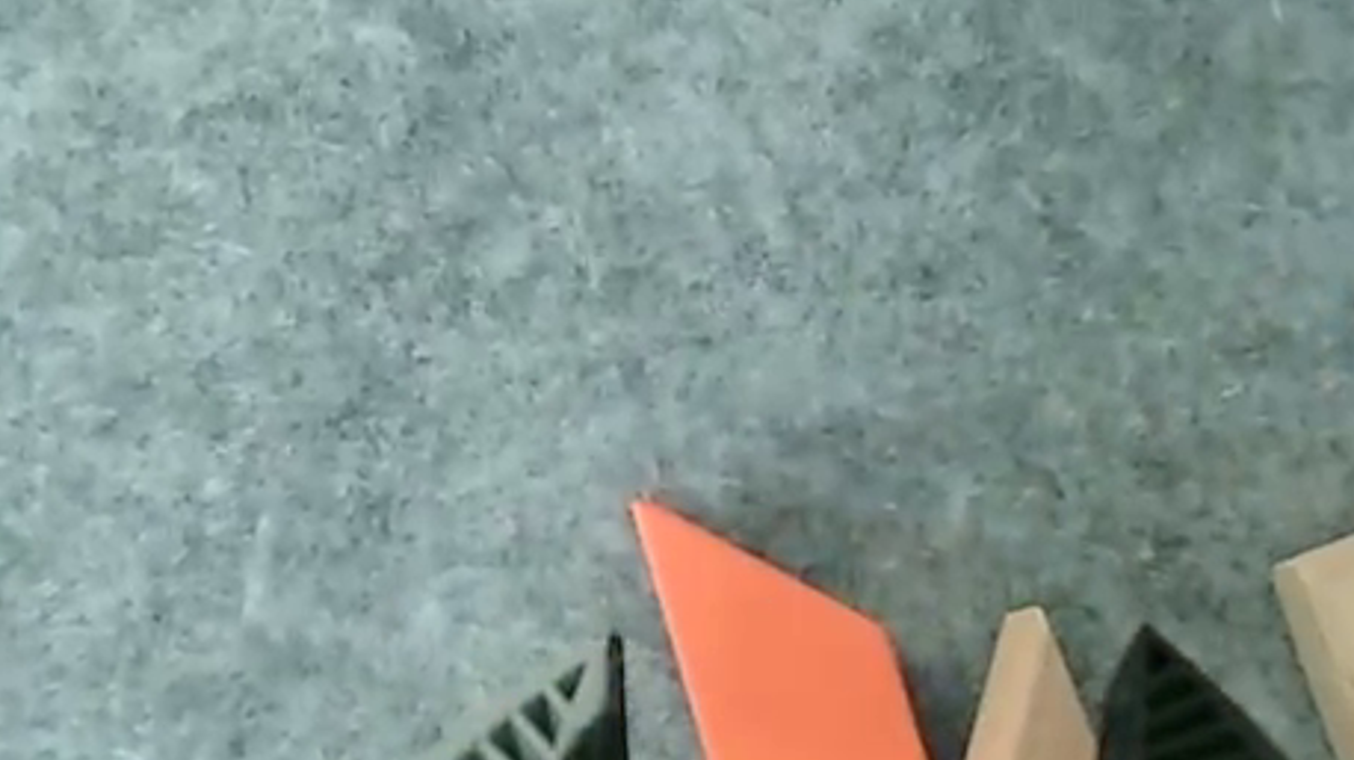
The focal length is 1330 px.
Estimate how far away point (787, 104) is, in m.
0.176
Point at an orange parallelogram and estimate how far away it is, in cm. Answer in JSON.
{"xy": [793, 678], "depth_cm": 15.9}
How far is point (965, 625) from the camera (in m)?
0.169
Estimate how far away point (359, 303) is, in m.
0.172
